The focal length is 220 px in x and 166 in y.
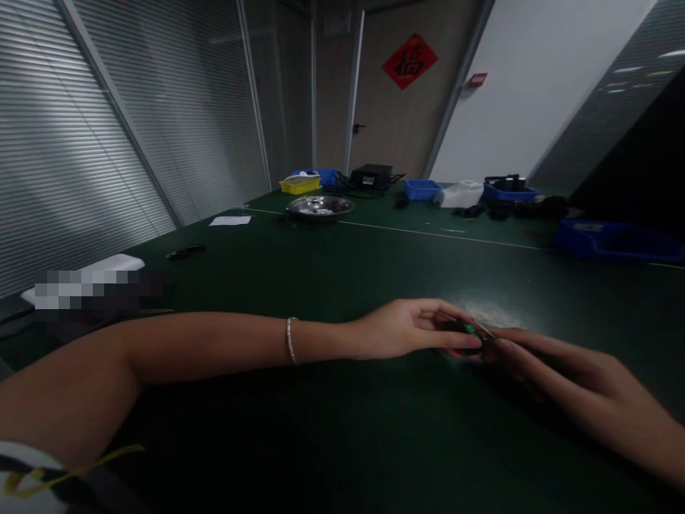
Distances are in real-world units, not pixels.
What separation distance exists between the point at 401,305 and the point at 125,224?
5.880 ft

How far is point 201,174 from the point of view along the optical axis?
151.5cm

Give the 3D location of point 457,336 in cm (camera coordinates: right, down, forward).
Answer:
(10.6, 10.0, 24.0)

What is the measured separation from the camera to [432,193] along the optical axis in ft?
2.631

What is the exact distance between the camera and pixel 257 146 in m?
1.916

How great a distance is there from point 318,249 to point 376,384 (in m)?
0.374

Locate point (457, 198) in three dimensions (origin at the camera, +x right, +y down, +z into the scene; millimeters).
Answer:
(343, -239, 742)

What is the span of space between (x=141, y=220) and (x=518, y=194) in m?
1.964

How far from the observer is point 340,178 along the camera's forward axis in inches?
37.41

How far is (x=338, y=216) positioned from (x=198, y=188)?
5.012 ft

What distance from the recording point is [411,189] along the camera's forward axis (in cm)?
81.7

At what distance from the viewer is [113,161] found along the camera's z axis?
3.181 feet

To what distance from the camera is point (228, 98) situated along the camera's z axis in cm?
143.9

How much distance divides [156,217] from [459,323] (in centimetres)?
186.5

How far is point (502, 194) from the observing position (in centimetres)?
77.9

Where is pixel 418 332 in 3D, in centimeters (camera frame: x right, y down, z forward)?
(7.0, 9.5, 23.6)

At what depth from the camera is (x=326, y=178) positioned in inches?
37.93

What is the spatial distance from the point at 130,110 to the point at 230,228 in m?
1.256
